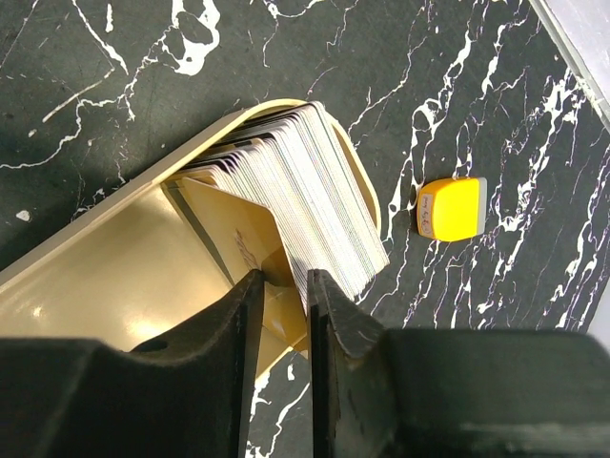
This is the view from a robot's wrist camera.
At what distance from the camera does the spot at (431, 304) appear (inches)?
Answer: 11.7 in
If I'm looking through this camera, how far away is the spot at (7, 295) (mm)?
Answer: 151 mm
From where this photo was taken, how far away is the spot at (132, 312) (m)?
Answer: 0.177 m
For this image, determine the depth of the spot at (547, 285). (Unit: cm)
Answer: 38.6 cm
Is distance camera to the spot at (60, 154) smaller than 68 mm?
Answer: no
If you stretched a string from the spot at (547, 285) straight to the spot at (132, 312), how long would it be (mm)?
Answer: 395 mm
